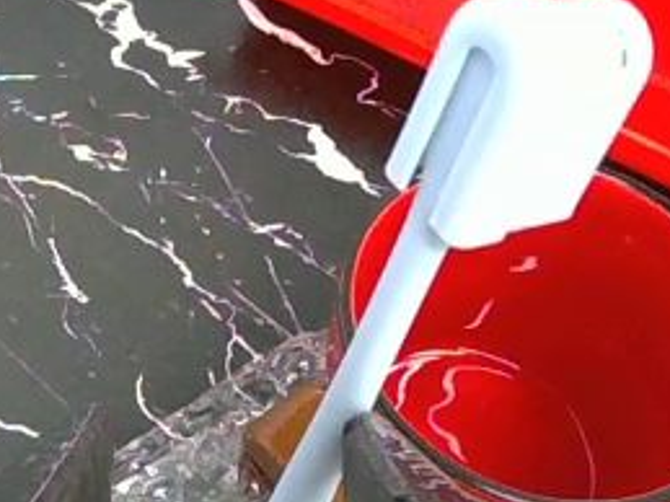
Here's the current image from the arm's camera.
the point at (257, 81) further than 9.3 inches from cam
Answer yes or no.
Yes
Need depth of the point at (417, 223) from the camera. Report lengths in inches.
5.2 inches
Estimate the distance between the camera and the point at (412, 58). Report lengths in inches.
13.8 inches
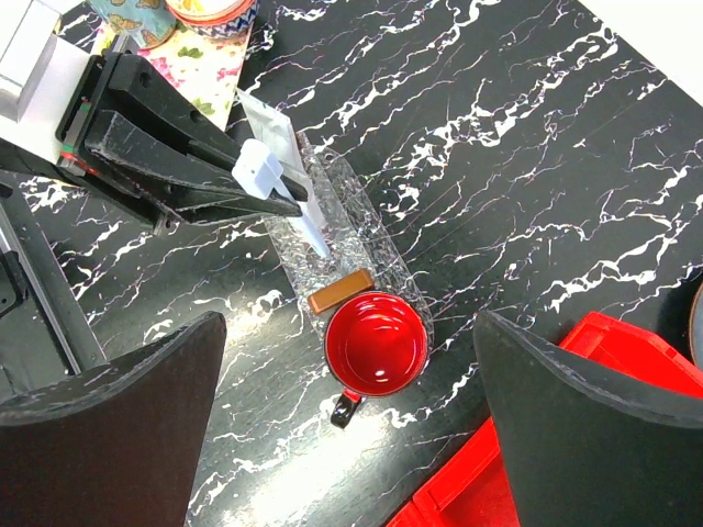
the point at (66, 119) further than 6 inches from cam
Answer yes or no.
Yes
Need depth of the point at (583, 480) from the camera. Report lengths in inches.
3.1 inches
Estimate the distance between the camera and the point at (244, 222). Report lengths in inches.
19.6 inches
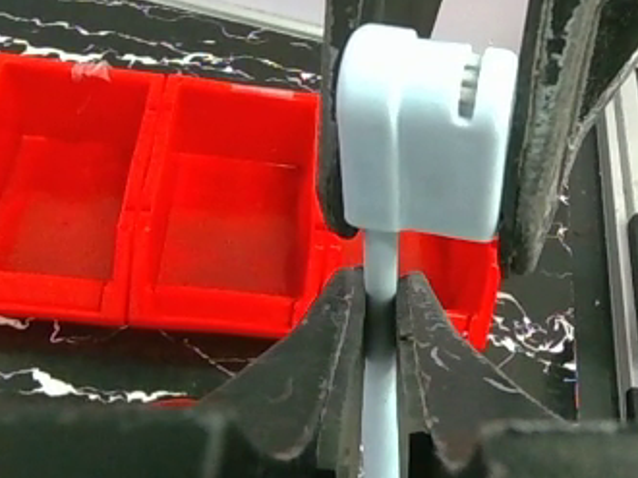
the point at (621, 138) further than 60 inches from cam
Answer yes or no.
No
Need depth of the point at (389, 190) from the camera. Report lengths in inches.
4.0 inches
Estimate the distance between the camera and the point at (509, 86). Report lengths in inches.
3.6 inches
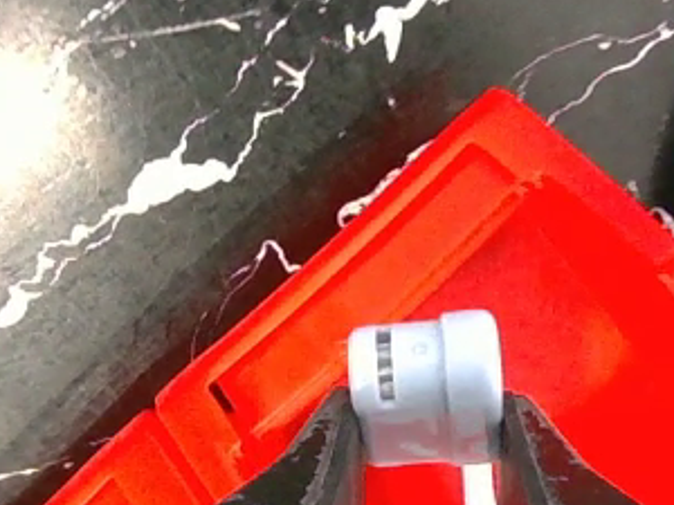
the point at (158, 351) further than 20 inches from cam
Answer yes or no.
No
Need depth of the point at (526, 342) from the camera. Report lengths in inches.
10.8 inches
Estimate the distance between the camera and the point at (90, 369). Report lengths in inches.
9.9 inches
